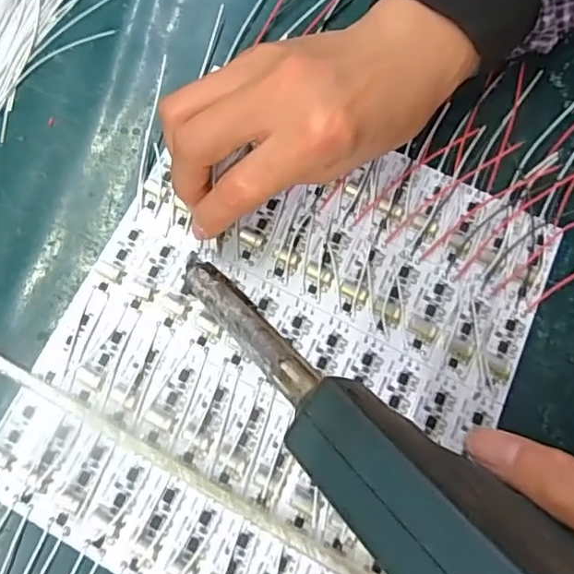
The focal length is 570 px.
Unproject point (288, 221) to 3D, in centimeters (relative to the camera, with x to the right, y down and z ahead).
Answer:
(0.0, -3.4, 28.9)

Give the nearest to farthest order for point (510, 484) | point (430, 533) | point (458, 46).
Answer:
point (430, 533)
point (510, 484)
point (458, 46)

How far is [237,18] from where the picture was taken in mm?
303

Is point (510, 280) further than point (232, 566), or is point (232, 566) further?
point (510, 280)

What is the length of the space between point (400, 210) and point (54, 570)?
0.221 m

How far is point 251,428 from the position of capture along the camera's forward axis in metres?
0.274

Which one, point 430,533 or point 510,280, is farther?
point 510,280

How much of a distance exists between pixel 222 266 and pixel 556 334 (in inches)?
6.39

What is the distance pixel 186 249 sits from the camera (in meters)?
0.280

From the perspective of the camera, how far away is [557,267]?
311 millimetres

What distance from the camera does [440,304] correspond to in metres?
0.295

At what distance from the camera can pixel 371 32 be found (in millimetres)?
248

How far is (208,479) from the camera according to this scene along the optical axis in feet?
0.866

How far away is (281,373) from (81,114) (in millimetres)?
177

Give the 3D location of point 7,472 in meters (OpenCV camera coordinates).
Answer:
(-0.122, 0.079, 0.252)

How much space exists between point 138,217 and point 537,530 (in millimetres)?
196

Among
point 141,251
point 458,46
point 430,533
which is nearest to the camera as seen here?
point 430,533

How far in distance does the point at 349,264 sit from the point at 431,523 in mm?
149

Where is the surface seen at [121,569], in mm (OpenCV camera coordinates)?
(-70, 114, 254)

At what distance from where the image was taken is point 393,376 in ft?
0.941

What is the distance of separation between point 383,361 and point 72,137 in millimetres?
190

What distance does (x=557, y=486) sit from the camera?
20.5cm

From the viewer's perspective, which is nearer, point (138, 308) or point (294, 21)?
point (138, 308)
